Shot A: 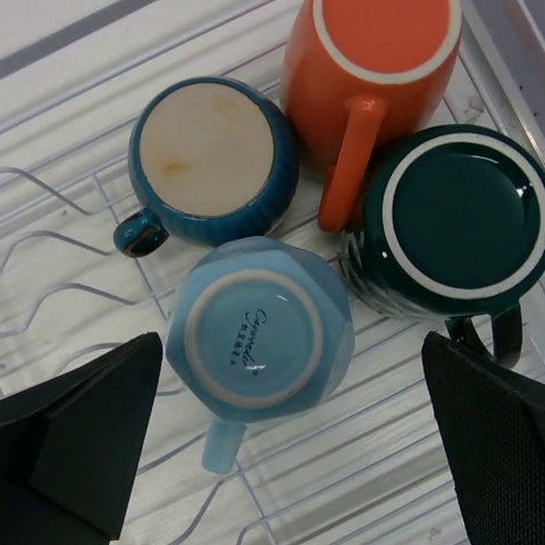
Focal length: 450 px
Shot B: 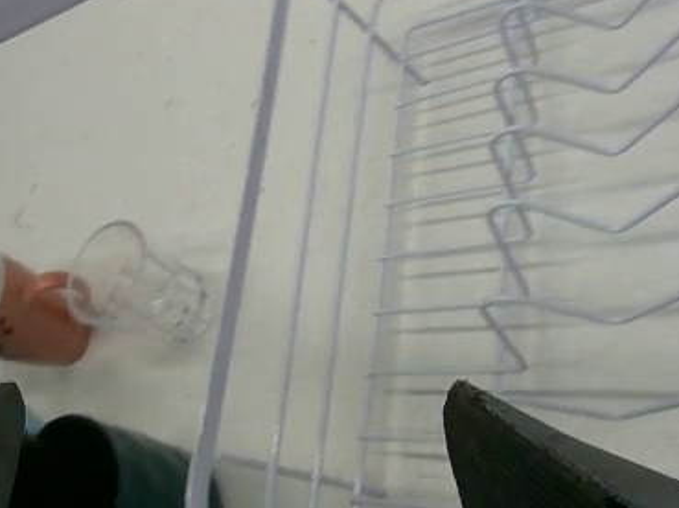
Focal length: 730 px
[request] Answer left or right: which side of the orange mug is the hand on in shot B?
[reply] right
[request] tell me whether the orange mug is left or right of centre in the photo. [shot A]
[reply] right
